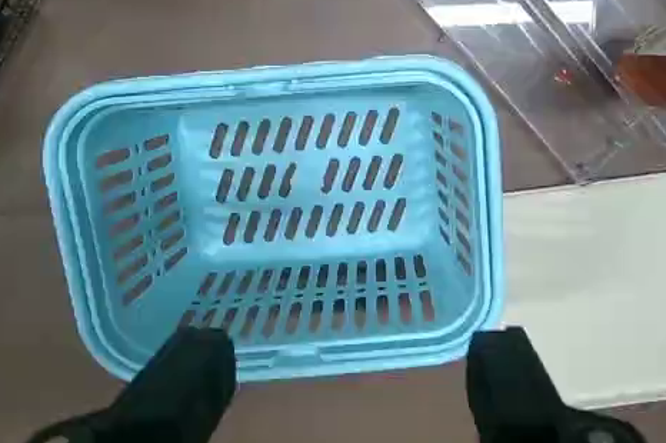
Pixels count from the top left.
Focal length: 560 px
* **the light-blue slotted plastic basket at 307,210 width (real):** 31.9cm
